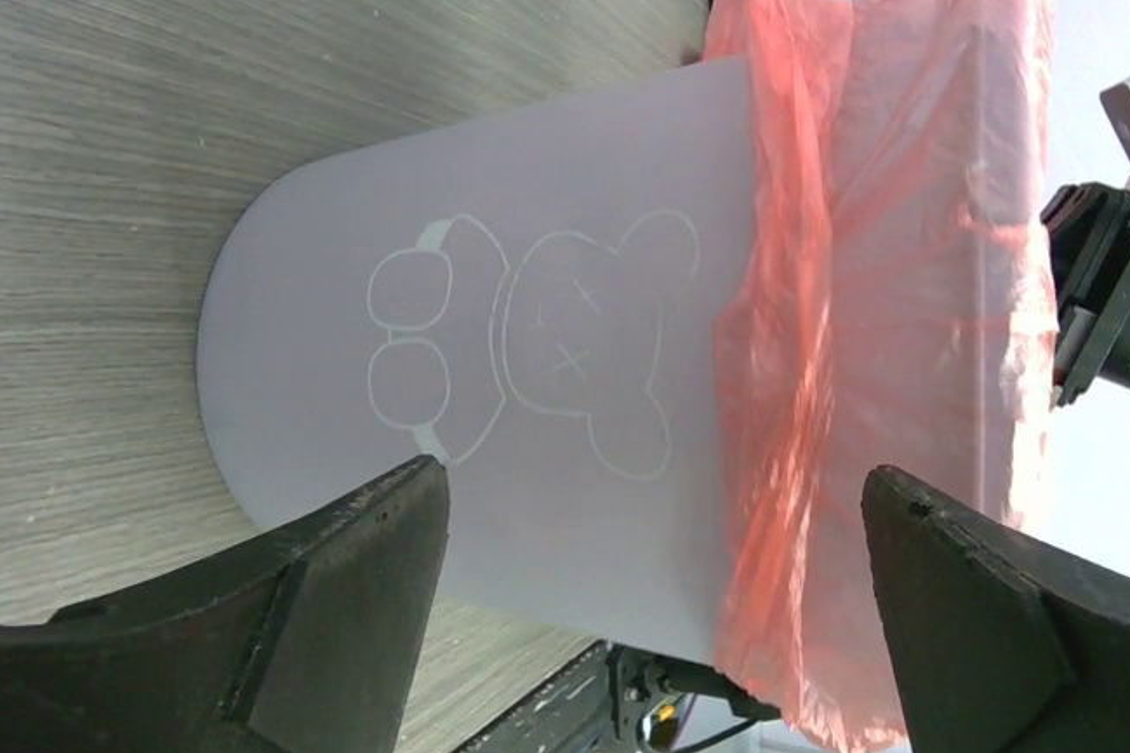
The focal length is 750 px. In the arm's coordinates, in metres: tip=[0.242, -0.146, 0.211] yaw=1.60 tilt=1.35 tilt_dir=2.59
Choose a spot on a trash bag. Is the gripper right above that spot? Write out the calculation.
Trash bag: at (884, 333)
Going straight down, the gripper lands at: (47, 456)
Offset right in the image: about 0.026 m
Offset up in the image: about 0.028 m
Image right, in the arm's axes = (cos(yaw), sin(yaw)) = (cos(1.60), sin(1.60)) = (-0.029, 1.000)
Image up, in the arm's axes = (-sin(yaw), cos(yaw)) = (-1.000, -0.029)
Move = offset right * image right + offset up * image up = 0.026 * (-0.029, 1.000) + 0.028 * (-1.000, -0.029) = (-0.029, 0.025) m
Target = tip + move = (0.242, -0.146) + (-0.029, 0.025) = (0.213, -0.121) m
Length of the move = sqrt((-0.029)^2 + 0.025^2) = 0.038 m
Lined up (within 0.02 m)? 0.038 >= 0.02, so no
